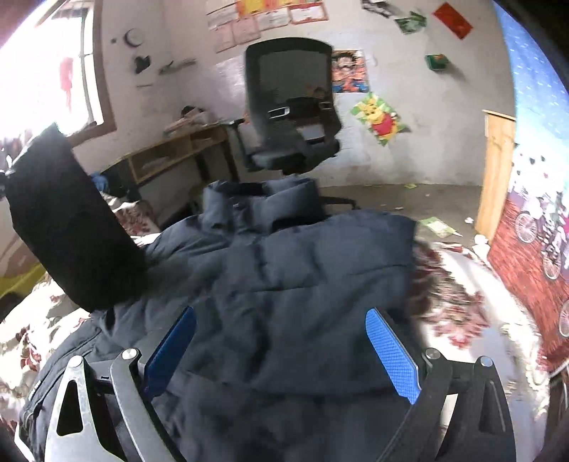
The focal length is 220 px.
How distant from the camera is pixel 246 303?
219 millimetres

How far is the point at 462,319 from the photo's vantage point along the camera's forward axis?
153mm

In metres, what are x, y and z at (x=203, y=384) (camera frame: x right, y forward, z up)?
(-0.075, 0.170, -0.133)

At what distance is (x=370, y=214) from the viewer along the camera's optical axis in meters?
0.299

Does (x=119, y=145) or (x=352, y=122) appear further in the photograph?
(x=352, y=122)

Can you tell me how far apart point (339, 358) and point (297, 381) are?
38 millimetres

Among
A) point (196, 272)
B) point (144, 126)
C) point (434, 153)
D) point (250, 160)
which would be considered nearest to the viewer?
point (196, 272)

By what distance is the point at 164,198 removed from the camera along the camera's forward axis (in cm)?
142.0

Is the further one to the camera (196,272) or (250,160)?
(250,160)

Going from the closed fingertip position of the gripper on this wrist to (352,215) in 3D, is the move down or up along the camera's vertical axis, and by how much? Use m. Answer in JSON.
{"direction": "up", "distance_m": 0.085}

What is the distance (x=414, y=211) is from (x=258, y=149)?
103.7 centimetres

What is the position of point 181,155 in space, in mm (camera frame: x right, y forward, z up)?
(-586, 1110, 538)

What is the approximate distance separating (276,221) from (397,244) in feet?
0.670

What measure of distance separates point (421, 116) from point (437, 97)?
0.809ft

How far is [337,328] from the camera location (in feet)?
0.565

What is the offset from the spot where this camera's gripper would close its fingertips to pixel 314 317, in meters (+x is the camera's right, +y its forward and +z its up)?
(0.029, 0.057, -0.026)

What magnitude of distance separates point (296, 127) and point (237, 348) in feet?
2.843

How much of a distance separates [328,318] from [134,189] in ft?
3.187

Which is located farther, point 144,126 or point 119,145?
point 144,126

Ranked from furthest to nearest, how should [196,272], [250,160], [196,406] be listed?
[250,160]
[196,272]
[196,406]

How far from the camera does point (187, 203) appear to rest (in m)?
1.661

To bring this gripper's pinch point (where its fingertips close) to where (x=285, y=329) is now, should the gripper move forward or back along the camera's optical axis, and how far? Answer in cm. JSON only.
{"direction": "forward", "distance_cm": 5.5}

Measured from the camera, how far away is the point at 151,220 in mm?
775

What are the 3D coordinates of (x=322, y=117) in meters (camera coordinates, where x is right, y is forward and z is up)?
(0.183, 0.837, 0.578)

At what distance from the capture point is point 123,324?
0.224m

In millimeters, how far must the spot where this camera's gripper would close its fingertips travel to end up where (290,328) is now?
66

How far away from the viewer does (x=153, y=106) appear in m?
1.186
